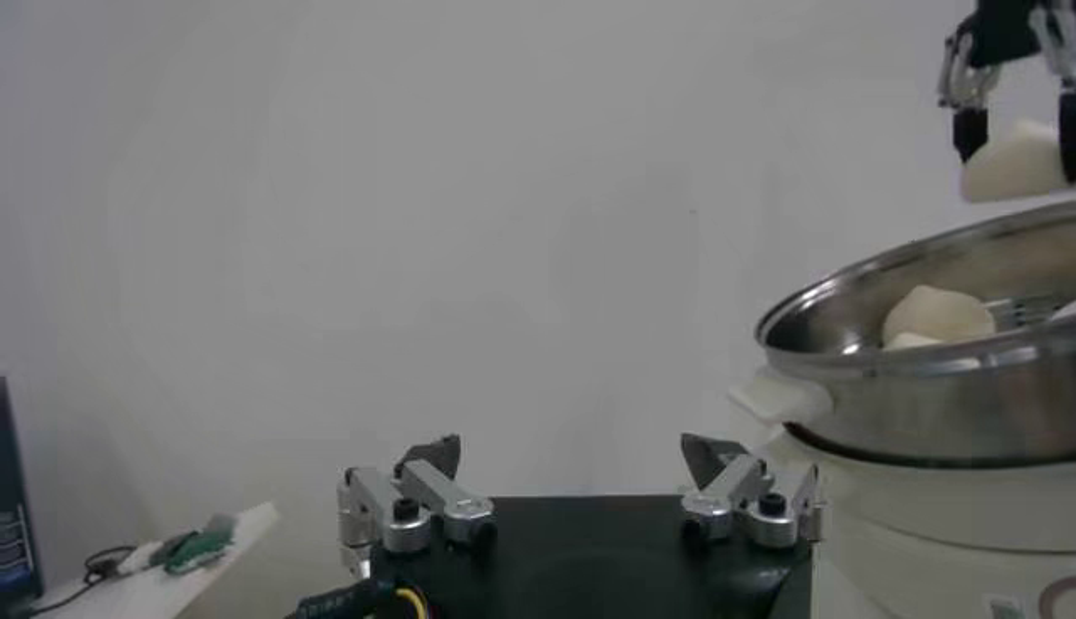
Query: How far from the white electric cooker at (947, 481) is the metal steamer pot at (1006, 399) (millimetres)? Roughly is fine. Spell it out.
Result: sixty-one millimetres
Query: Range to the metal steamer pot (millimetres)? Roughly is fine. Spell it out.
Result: two hundred seventy-seven millimetres
